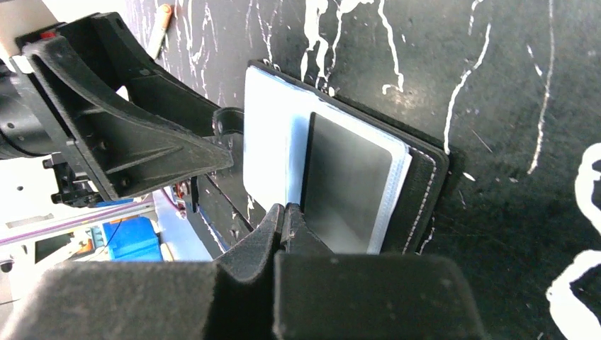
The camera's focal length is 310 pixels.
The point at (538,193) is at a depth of 0.094 m.
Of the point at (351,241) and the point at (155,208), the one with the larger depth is the point at (155,208).
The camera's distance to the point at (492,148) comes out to 0.103 m.
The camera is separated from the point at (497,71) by 0.097 m.
